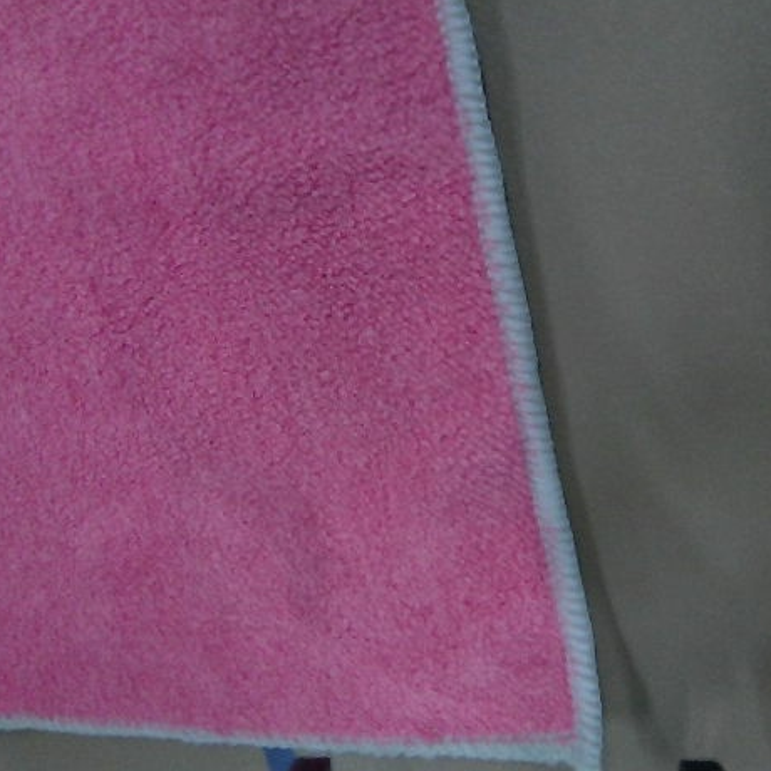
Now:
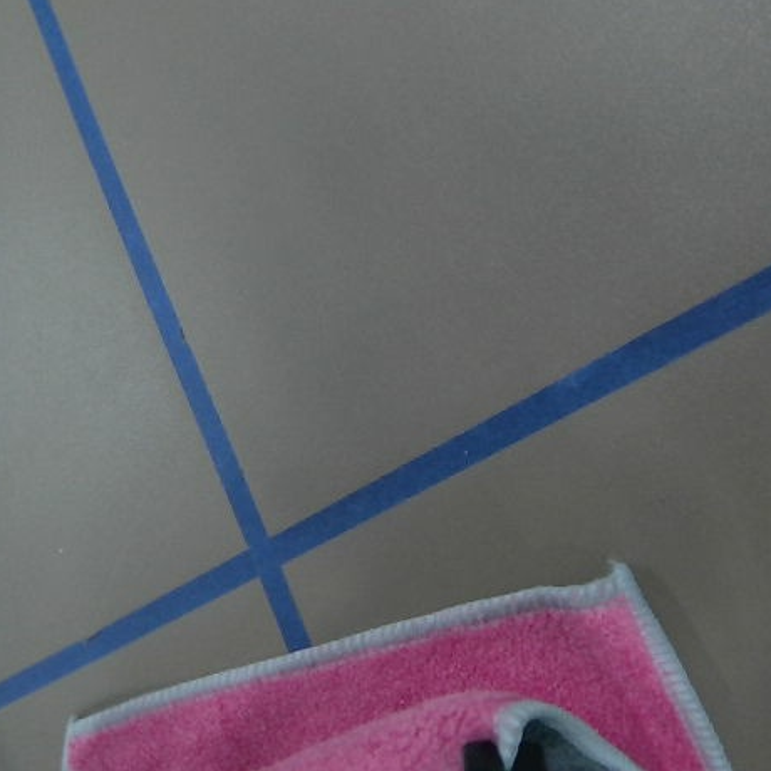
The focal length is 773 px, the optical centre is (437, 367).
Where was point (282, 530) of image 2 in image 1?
out of view
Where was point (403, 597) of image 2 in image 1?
out of view
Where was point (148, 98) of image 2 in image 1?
out of view
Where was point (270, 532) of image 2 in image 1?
out of view
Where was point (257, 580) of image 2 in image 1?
out of view
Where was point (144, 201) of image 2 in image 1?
out of view
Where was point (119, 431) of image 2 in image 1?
out of view
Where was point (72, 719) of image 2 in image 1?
out of view
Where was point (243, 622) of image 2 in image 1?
out of view
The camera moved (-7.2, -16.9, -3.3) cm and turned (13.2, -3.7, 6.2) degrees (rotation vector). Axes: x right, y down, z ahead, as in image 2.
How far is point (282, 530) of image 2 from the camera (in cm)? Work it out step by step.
Same point in image 1: out of view, so can't triangulate
Depth ≈ 26.3 cm
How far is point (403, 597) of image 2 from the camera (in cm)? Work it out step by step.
Same point in image 1: out of view, so can't triangulate
Depth ≈ 24.3 cm
